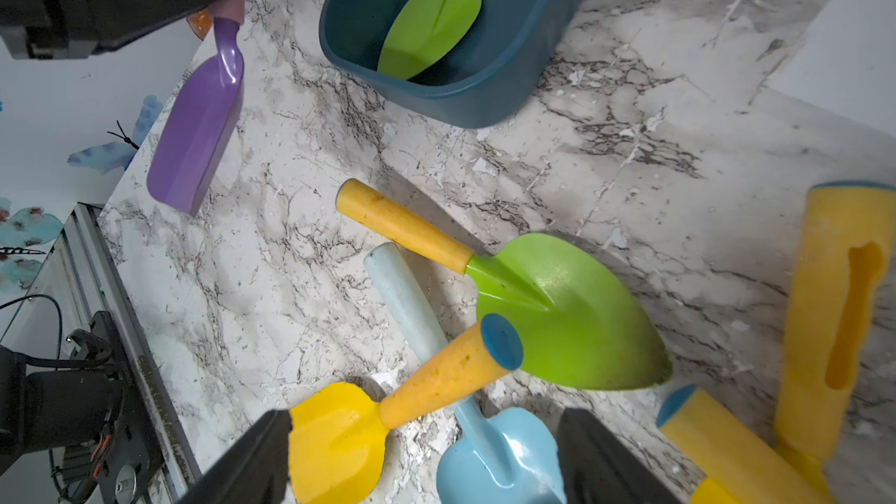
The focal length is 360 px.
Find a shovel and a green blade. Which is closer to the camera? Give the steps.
Shovel: at (593, 344), depth ≈ 18.8 cm
Green blade: at (439, 13), depth ≈ 28.2 cm
Depths: 18.8 < 28.2
Answer: shovel
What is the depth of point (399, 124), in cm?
29.1
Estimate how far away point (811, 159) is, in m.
0.173
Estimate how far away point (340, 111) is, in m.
0.326
